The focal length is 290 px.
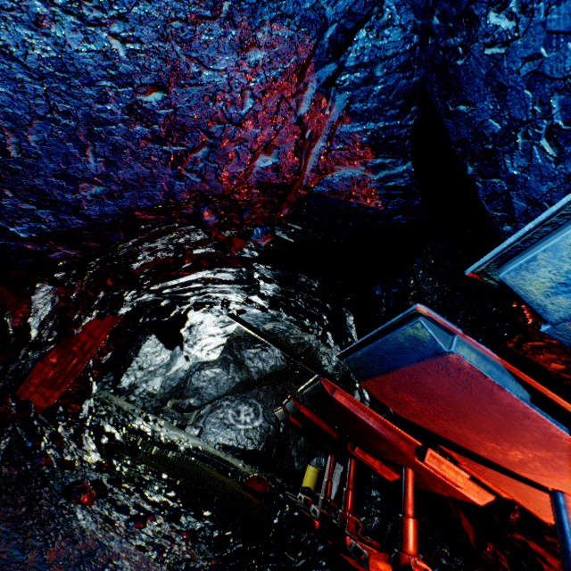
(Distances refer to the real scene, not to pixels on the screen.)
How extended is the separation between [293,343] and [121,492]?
13.0 m

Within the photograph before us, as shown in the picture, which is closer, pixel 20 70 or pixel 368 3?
pixel 20 70

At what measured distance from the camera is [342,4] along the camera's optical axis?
63.4 inches

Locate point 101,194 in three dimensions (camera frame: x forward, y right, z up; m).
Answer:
(1.88, -1.21, 0.60)

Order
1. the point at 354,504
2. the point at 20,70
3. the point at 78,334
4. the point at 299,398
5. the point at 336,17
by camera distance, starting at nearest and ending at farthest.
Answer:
1. the point at 20,70
2. the point at 336,17
3. the point at 78,334
4. the point at 354,504
5. the point at 299,398

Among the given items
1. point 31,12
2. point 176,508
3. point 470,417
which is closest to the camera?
point 31,12

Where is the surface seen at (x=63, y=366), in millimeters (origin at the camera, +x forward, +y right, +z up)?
(4480, -3479, -1267)

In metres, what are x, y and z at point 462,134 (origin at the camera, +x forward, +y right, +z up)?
(1.39, 0.86, 0.74)

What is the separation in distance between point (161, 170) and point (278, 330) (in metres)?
12.3

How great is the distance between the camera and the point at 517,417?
2211mm

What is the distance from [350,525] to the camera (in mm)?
6594

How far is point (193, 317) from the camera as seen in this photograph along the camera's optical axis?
899 centimetres

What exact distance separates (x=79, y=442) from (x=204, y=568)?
2.87 m

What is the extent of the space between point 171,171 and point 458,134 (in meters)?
1.70

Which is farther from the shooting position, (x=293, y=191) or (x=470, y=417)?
(x=470, y=417)

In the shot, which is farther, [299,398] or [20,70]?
[299,398]

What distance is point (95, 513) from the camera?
2566 mm

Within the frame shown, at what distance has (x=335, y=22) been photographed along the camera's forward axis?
1655 millimetres

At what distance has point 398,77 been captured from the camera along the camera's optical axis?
189 cm

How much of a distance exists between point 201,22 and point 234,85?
0.31 m

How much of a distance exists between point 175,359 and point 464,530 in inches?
481

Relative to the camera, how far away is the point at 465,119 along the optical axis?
135cm

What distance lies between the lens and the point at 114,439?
580 cm
